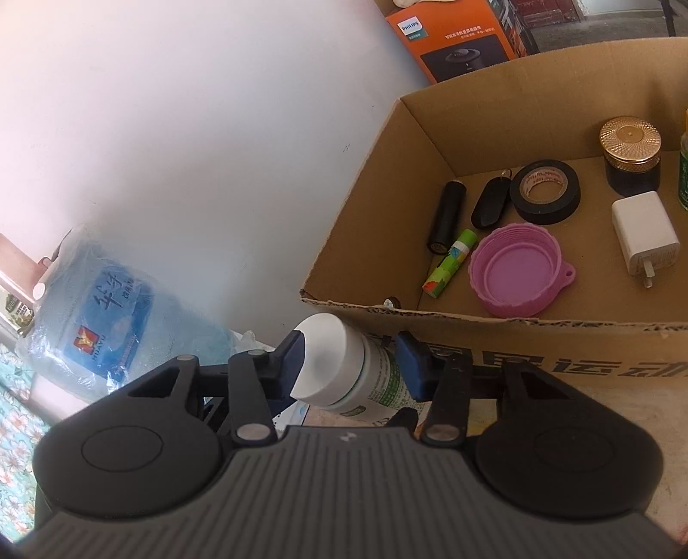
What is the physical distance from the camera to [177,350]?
1.513 ft

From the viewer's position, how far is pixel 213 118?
72.5 centimetres

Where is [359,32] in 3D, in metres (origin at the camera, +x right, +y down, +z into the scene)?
(0.045, -0.924, 1.053)

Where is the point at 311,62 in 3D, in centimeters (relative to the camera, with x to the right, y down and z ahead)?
(-12.3, -66.5, 91.8)

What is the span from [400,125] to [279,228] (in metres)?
0.66

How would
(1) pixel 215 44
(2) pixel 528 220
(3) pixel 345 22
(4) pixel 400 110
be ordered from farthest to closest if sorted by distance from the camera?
1. (3) pixel 345 22
2. (1) pixel 215 44
3. (4) pixel 400 110
4. (2) pixel 528 220

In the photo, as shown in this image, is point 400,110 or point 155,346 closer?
point 400,110

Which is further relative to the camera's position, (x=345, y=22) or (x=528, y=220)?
(x=345, y=22)

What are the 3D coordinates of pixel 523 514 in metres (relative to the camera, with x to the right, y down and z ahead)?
(0.028, 0.040, 0.033)

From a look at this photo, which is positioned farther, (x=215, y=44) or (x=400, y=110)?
(x=215, y=44)

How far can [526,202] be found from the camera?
0.24m

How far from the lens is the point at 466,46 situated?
38.46 inches

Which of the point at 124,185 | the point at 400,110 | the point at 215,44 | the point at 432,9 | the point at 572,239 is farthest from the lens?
the point at 432,9

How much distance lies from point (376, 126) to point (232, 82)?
571 mm

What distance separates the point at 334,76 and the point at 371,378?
1093mm

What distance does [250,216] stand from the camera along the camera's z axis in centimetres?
82.1

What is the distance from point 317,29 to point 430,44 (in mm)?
463

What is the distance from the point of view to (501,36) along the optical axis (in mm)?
855

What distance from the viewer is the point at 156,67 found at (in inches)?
23.43

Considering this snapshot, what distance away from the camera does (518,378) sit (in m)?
0.07

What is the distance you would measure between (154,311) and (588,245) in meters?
0.57

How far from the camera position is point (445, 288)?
27.1 cm

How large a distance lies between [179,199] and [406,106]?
0.61 meters
